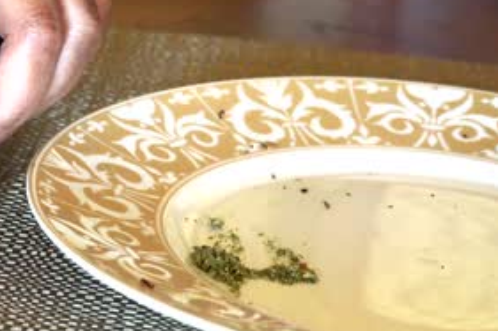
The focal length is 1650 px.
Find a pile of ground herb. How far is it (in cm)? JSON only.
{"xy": [240, 273], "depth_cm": 56.3}
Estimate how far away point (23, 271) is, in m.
0.556
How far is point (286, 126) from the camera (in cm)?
68.1
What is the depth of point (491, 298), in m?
0.558
